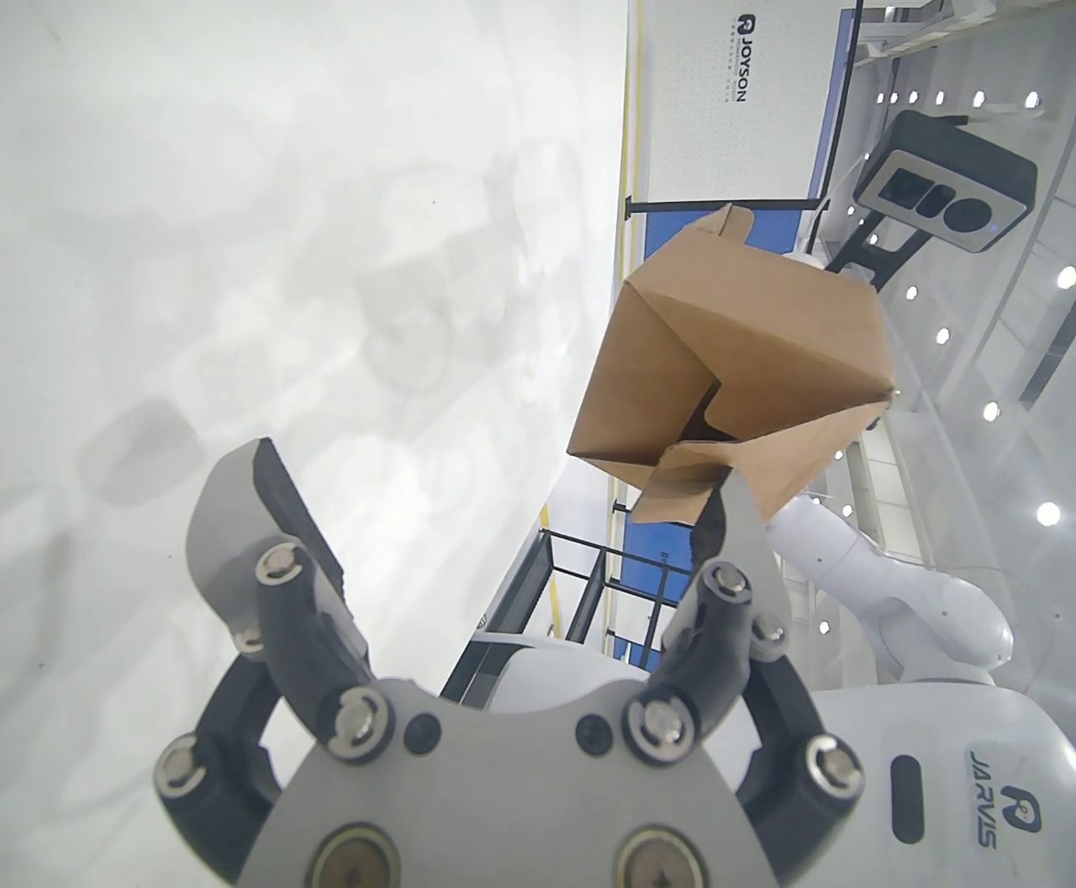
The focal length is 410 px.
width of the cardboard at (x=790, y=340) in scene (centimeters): 11.3
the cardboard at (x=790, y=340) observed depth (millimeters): 111
